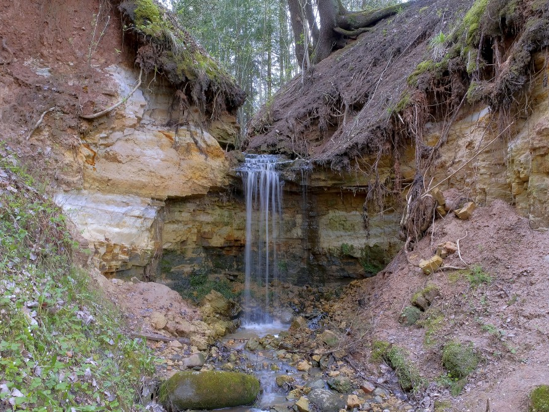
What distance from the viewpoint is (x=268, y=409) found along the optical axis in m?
4.52

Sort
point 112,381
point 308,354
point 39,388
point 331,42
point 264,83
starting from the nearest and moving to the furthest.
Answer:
point 39,388 → point 112,381 → point 308,354 → point 331,42 → point 264,83

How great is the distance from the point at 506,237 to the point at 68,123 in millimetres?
6961

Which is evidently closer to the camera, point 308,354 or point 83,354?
point 83,354

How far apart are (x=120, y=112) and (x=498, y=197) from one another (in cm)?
643

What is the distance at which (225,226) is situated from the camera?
861 cm

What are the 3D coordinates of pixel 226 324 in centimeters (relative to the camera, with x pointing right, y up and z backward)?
(-94, -234, -730)

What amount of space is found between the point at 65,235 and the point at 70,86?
2.96 m

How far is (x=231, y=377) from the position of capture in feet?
15.3

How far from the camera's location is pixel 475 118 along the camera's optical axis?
607cm

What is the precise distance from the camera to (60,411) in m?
2.40

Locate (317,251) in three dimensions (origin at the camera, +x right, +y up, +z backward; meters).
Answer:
(1.05, -1.10, -9.05)

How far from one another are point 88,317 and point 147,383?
102cm

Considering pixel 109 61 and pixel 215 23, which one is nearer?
pixel 109 61

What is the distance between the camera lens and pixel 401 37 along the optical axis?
10.4m

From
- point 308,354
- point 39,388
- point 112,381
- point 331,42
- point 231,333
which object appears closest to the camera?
point 39,388

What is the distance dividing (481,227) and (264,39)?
12.6 meters

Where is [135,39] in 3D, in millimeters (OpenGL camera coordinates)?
(-2656, 3171, -6998)

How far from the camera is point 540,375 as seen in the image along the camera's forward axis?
3546mm

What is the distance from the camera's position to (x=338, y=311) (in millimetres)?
7613

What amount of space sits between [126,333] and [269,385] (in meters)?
2.08

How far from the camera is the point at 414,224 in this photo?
6639 mm

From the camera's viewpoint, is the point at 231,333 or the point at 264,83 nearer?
the point at 231,333
